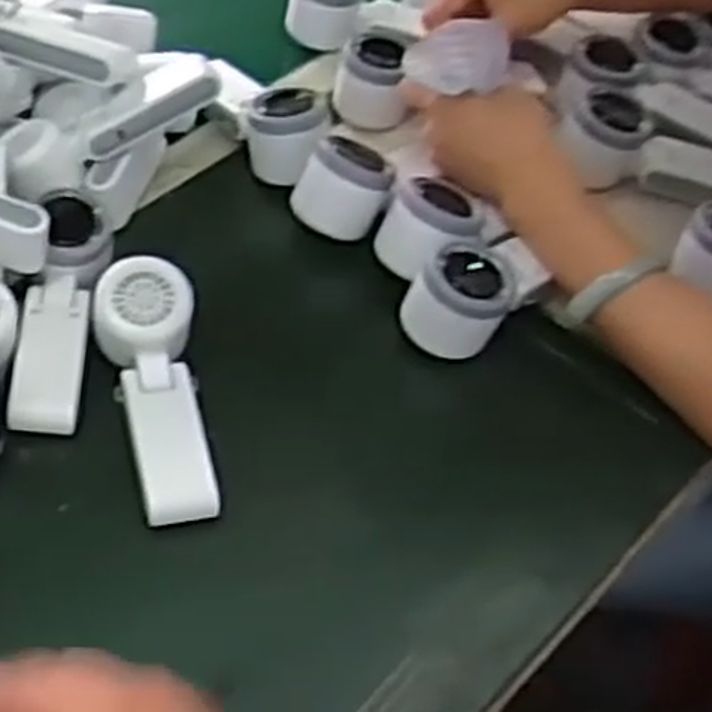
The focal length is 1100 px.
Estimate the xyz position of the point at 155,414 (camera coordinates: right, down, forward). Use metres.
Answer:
(-0.115, 0.033, 0.619)

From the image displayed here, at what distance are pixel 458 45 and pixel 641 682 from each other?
83.9 centimetres

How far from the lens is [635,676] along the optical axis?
131.0cm

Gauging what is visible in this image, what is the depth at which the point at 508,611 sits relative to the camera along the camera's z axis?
58.9cm

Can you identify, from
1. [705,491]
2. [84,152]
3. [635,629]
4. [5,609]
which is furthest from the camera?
[635,629]

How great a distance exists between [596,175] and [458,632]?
1.297 ft

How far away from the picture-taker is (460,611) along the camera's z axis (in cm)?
59.1

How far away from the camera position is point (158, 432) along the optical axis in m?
0.612

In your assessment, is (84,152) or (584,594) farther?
(84,152)

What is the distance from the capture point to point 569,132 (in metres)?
0.836

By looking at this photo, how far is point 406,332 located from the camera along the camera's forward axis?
710 mm

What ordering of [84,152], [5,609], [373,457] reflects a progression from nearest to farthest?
[5,609], [373,457], [84,152]

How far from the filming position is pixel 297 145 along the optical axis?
76.4 cm

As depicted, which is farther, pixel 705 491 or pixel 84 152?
pixel 705 491

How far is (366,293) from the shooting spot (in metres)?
0.757

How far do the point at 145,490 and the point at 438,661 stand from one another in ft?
0.589

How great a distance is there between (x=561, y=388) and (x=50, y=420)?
1.026 ft

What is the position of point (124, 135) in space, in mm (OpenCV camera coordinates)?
(-156, -148, 735)

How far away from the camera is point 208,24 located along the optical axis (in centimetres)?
115.1

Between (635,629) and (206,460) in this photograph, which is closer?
(206,460)

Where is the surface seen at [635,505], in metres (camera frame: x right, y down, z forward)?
(0.154, 0.085, 0.638)

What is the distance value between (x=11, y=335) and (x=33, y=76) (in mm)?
251

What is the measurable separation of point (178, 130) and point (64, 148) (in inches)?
5.03
